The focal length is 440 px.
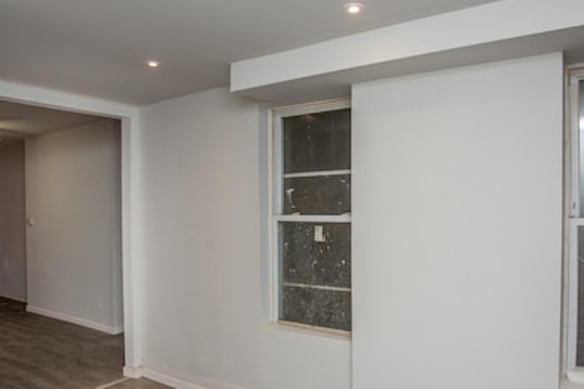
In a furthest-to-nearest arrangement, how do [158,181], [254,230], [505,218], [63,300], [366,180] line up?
[63,300] > [158,181] > [254,230] > [366,180] > [505,218]

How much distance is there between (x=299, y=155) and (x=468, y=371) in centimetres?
193

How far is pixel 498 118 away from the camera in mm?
2255

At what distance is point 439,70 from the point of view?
2.46 metres

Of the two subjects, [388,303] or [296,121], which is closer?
[388,303]

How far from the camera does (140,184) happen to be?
4.33 m

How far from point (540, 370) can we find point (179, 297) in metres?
2.92

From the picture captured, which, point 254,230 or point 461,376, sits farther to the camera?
point 254,230

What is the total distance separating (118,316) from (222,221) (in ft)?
9.49

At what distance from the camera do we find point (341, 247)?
10.3 ft

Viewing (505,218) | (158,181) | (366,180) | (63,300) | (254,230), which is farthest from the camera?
(63,300)

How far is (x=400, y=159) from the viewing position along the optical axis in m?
2.58

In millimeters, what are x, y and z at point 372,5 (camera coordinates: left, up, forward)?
(-387, 890, 2108)

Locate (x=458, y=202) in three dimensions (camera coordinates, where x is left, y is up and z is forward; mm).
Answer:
(-919, -48, 2351)

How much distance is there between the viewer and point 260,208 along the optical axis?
3.39 meters

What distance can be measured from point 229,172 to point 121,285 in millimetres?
2947

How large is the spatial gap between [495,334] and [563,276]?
47 cm

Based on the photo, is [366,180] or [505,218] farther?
[366,180]

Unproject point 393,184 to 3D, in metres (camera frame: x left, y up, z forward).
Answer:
(-0.61, 0.05, 2.60)

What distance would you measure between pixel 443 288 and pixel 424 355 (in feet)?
1.35

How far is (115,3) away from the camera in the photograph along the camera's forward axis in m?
2.17

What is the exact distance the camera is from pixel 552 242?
2076 millimetres

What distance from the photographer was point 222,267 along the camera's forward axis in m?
3.62
